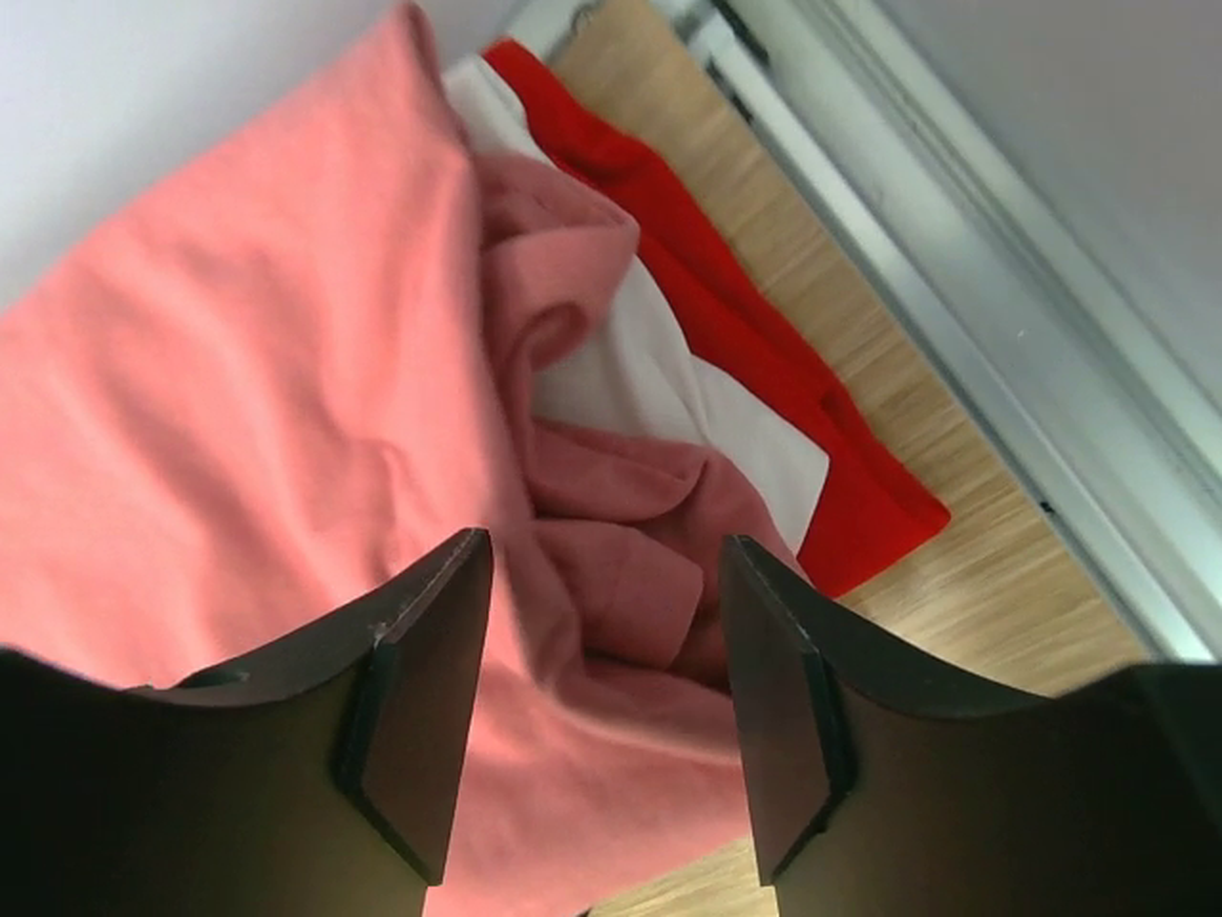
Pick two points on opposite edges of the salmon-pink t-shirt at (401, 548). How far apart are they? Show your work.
True size ≈ 21.0 cm
Edge pixels: (145, 194), (643, 881)
Apparent size = √((643 - 145)² + (881 - 194)²) = 849 px
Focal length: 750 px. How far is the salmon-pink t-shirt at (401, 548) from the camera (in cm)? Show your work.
Distance = focal length × true size / apparent size = 750 × 21.0 / 849 = 18.6 cm
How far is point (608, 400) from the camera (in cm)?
19.9
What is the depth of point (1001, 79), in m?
0.228
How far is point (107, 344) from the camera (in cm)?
19.8
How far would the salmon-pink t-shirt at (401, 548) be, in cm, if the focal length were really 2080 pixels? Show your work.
Distance = focal length × true size / apparent size = 2080 × 21.0 / 849 = 51.4 cm
